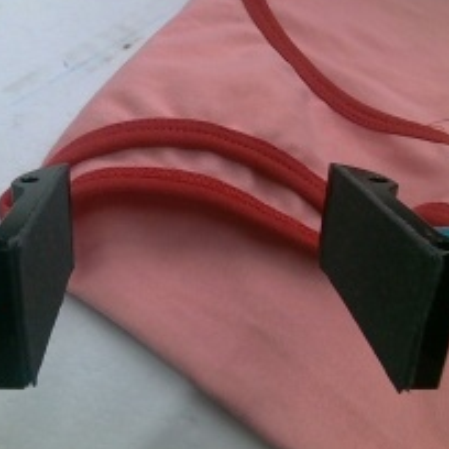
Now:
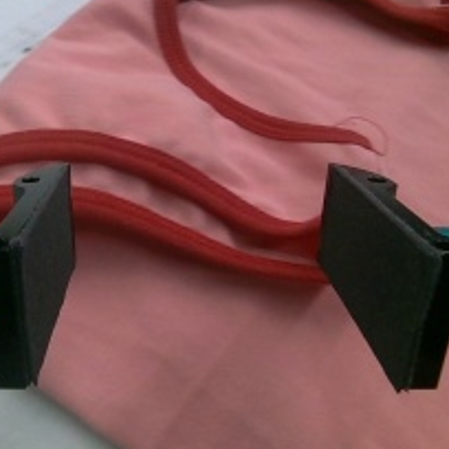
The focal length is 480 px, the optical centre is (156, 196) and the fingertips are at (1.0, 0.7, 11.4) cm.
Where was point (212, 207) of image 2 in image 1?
[309, 197]
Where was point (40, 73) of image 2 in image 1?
[149, 67]
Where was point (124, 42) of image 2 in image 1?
[227, 40]
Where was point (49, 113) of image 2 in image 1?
[163, 103]
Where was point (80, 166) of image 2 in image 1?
[192, 153]
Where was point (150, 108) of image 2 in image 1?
[256, 101]
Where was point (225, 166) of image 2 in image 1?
[320, 156]
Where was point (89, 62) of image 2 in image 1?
[194, 58]
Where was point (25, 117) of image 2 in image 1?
[142, 107]
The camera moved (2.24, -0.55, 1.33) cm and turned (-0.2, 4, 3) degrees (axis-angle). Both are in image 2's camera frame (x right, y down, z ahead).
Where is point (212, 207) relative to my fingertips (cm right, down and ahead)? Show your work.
Same point in image 1: (309, 197)
Lens distortion: small
Without the rotation = (309, 197) rotated by (0.2, -4, -3) degrees = (273, 188)
Disparity in x = 273 − 212 = 61 px
Pixels from centre = 273 − 156 = 117 px
Depth = (focal length × move right − pixels from centre × move ahead) / disparity = (480 × 2.24 − 117 × 1.33) / 61 = (1075.2 − 155.61) / 61 = 919.59 / 61 = 15.1 cm
Right of the camera = (x − centre x) × depth / focal length = (212 − 156) × 15.1 / 480 = 1.8 cm
Down from the camera = (y − centre y) × depth / focal length = (207 − 196) × 15.1 / 480 = 0.3 cm
From the fingertips = (right, down, depth) − fingertips = (1.8, 0.3, 15.1) − (1.0, 0.7, 11.4) = (0.8, -0.4, 3.7) cm
Would the fingertips close on that exact spot? no
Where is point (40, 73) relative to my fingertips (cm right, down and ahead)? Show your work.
Same point in image 1: (149, 67)
Lens distortion: small
Without the rotation = (149, 67) rotated by (0.2, -4, -3) degrees = (109, 66)
Disparity in x = 109 − 40 = 69 px
Pixels from centre = 109 − 156 = -47 px
Depth = (focal length × move right − pixels from centre × move ahead) / disparity = (480 × 2.24 − (-47) × 1.33) / 69 = (1075.2 − (-62.51)) / 69 = 1137.71 / 69 = 16.5 cm
Right of the camera = (x − centre x) × depth / focal length = (40 − 156) × 16.5 / 480 = -4.0 cm
Down from the camera = (y − centre y) × depth / focal length = (73 − 196) × 16.5 / 480 = -4.2 cm
From the fingertips = (right, down, depth) − fingertips = (-4.0, -4.2, 16.5) − (1.0, 0.7, 11.4) = (-5.0, -4.9, 5.1) cm
Would the fingertips close on that exact spot? no
